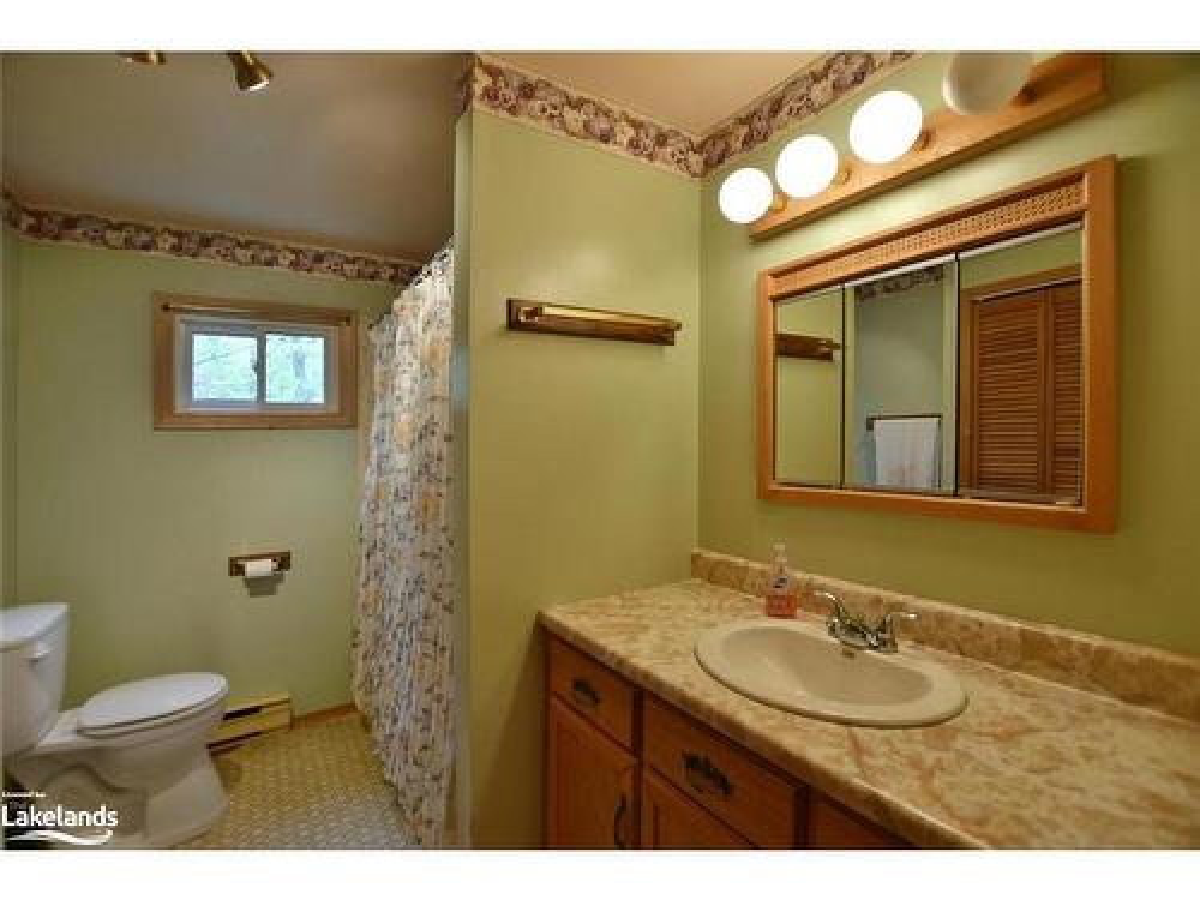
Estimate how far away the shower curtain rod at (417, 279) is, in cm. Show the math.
Endpoints: (368, 329), (454, 249)
Real span ≈ 35.6 cm
Span in the image = √((454 − 368)² + (329 − 249)²) = 117 px
Focal length ≈ 520 px
Distance from the camera = focal length × real span ÷ span in the image = 520 × 35.6 ÷ 117 = 158.2 cm
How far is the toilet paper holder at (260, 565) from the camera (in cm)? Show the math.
Endpoints: (228, 569), (291, 562)
Real span ≈ 28.4 cm
Span in the image = √((291 − 228)² + (569 − 562)²) = 63 px
Distance from the camera = focal length × real span ÷ span in the image = 520 × 28.4 ÷ 63 = 234.4 cm
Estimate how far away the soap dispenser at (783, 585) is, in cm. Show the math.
Endpoints: (781, 543), (781, 618)
Real span ≈ 17.9 cm
Span in the image = 618 − 543 = 75 px
Distance from the camera = focal length × real span ÷ span in the image = 520 × 17.9 ÷ 75 = 124.1 cm
